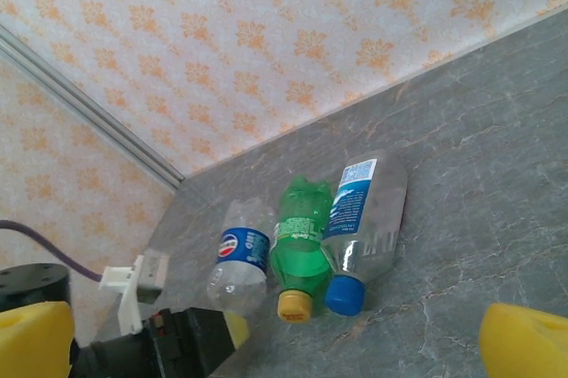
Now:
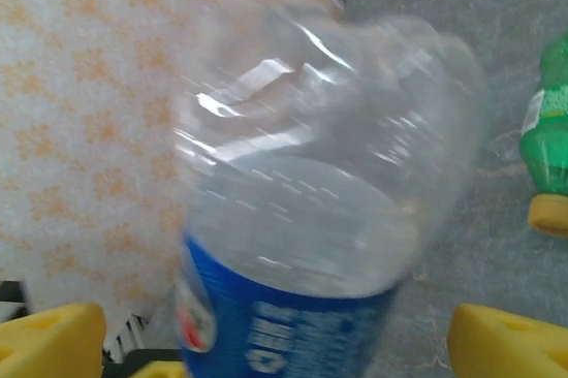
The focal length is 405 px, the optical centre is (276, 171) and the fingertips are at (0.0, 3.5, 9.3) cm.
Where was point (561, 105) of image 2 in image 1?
[287, 231]
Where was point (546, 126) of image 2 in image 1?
[281, 245]
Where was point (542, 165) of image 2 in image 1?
[281, 272]
